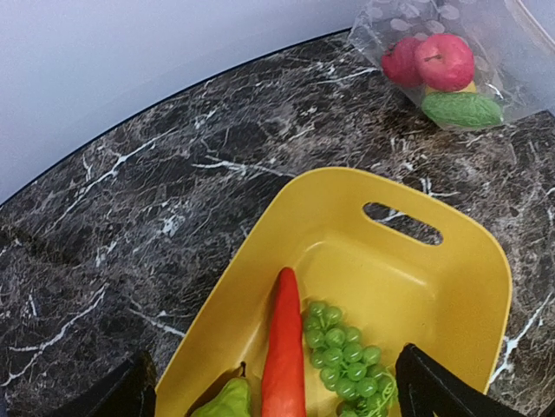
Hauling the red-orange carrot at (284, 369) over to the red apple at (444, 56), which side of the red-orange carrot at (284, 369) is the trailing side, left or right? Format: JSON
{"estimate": "left"}

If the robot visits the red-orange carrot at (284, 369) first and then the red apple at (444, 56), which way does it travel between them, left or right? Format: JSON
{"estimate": "right"}

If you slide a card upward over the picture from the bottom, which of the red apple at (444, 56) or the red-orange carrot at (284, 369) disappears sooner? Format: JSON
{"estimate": "the red-orange carrot"}

